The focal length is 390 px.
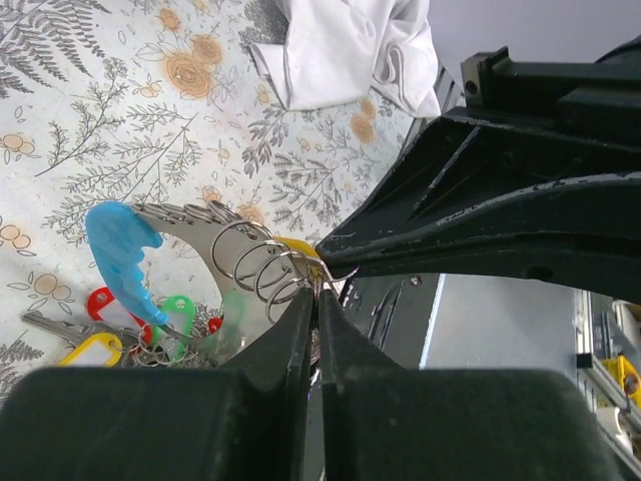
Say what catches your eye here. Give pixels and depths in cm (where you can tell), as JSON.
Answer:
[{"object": "keyring", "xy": [262, 263]}, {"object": "curved light-blue strip", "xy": [121, 252], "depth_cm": 17.0}, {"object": "yellow cap", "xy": [297, 246], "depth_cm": 15.6}]

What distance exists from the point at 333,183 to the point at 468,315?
0.833 feet

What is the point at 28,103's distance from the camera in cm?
25.4

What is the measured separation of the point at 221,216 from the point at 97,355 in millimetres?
145

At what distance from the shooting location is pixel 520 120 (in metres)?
0.138

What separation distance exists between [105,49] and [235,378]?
1.146 feet

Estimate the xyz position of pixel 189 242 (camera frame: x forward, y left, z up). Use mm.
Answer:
(158, 54, 1)

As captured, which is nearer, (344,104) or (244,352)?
(244,352)

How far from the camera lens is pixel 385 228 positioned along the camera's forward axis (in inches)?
5.82

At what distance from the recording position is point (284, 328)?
0.102 meters

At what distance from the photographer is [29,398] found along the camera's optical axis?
1.29 inches

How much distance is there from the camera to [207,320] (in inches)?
11.40

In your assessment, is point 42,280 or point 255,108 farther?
point 255,108

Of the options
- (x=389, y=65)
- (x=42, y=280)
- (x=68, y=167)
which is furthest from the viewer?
(x=389, y=65)

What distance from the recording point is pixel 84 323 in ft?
0.785

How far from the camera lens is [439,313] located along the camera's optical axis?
469 mm

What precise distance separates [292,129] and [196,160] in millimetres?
121

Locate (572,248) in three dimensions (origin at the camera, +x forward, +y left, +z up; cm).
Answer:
(12.2, -7.9, -0.1)
